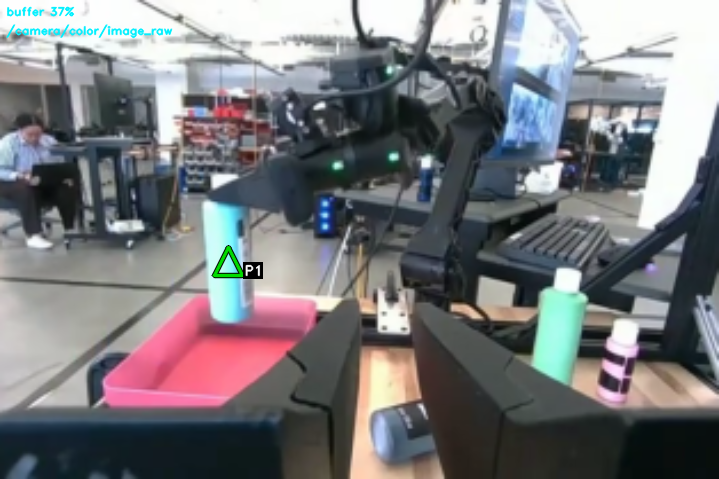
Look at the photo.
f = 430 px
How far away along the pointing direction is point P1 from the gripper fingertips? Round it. Around 33 cm
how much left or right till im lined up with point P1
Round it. Left: 14 cm
